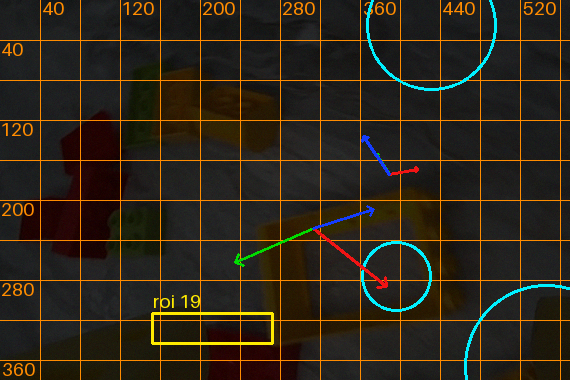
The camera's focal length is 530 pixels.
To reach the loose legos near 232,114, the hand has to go left.
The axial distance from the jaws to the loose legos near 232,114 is twenty-three centimetres.
